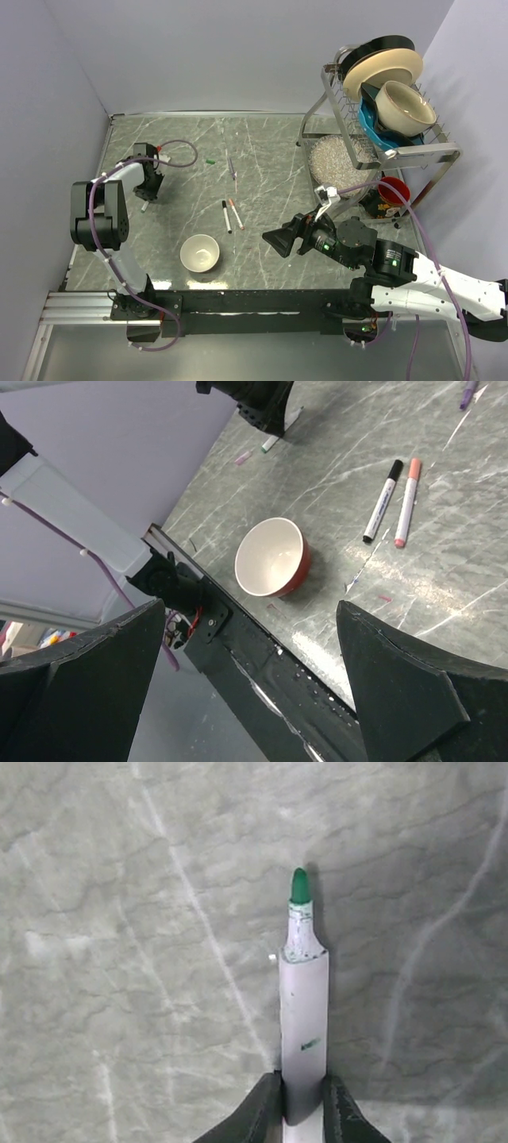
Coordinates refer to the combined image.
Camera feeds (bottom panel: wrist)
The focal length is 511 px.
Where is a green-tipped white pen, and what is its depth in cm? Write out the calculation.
Position in the image: (302, 1003)
Endpoints: (281, 1036), (326, 1036)
Apparent span = 326 − 281 = 45 px
Physical span ≈ 1.2 cm
Depth = focal length × physical span / apparent span = 511 × 1.2 / 45 = 13.6 cm
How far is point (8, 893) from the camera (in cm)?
14.2
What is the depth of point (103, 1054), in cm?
16.8
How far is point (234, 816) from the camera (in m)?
0.116
